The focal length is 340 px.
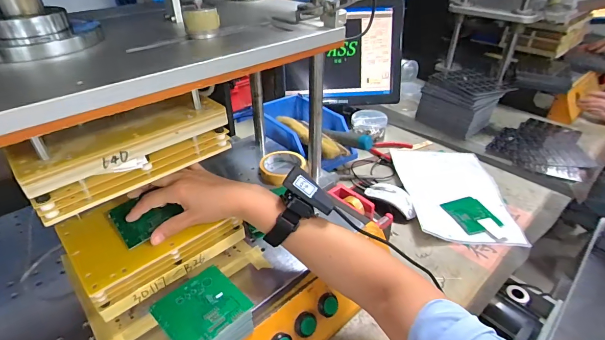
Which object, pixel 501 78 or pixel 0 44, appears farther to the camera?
pixel 501 78

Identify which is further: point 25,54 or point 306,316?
point 306,316

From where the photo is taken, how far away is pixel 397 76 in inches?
36.98

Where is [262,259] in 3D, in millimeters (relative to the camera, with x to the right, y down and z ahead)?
(-58, 131, 497)

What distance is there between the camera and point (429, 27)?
3.725ft

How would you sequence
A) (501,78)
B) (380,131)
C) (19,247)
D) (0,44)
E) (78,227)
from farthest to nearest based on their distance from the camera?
1. (501,78)
2. (380,131)
3. (19,247)
4. (78,227)
5. (0,44)

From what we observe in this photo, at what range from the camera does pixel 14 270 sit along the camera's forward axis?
48.1 cm

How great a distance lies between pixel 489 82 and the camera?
0.918 m

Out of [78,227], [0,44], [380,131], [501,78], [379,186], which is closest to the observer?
[0,44]

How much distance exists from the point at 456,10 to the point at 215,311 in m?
1.071

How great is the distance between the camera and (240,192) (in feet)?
1.399

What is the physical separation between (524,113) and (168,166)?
1.058m

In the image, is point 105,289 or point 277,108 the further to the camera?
point 277,108

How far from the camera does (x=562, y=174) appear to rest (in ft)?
2.792

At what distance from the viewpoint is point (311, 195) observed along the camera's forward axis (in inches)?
16.08

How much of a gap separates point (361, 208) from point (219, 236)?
0.869 ft

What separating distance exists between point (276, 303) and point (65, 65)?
373 millimetres

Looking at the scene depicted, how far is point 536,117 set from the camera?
1034 mm

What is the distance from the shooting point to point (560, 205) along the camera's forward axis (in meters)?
0.720

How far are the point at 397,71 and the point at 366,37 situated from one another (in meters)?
0.124

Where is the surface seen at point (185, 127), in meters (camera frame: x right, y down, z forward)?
(-0.123, -0.044, 0.355)

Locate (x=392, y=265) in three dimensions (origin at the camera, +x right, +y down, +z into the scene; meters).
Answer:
(0.108, 0.115, 0.406)

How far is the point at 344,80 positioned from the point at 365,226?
53.2 cm
